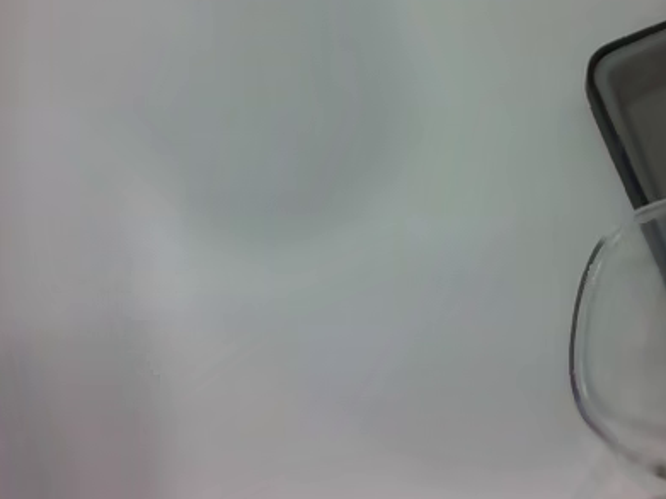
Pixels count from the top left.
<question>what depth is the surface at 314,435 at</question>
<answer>~0.260m</answer>
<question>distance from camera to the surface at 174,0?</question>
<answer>~0.287m</answer>
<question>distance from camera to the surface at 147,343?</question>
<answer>~0.274m</answer>
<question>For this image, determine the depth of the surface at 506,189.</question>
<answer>~0.260m</answer>
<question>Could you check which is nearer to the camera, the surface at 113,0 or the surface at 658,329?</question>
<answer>the surface at 658,329</answer>
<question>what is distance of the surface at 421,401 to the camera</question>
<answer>~0.256m</answer>
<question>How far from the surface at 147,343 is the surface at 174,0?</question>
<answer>~0.094m</answer>
